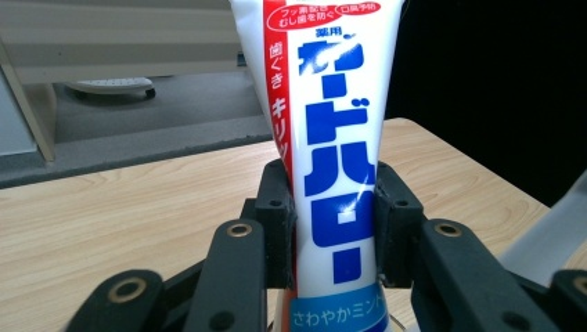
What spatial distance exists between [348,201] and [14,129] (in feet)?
4.311

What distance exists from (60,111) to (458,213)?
164.9cm

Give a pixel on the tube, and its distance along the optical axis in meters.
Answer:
(332, 159), 0.089 meters

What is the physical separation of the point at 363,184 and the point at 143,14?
1.188m

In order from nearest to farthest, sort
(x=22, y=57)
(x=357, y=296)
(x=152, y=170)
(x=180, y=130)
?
(x=357, y=296) < (x=152, y=170) < (x=22, y=57) < (x=180, y=130)

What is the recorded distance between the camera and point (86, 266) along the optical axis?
246mm

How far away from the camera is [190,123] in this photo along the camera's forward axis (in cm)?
144.7

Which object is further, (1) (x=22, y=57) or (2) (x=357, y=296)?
(1) (x=22, y=57)

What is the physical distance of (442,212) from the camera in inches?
14.29

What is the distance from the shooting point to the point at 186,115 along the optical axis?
1.503 m

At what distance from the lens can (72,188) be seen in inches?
12.10

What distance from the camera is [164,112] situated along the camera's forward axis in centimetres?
149.4

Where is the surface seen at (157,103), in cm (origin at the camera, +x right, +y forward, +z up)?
(-71.0, 155.6, 32.9)

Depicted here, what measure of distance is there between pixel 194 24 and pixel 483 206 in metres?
1.121

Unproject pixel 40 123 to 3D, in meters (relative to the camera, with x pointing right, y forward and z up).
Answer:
(-0.907, 1.069, 0.152)

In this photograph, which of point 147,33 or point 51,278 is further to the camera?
point 147,33

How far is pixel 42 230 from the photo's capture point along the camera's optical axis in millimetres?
265

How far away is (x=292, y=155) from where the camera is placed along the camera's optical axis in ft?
0.295
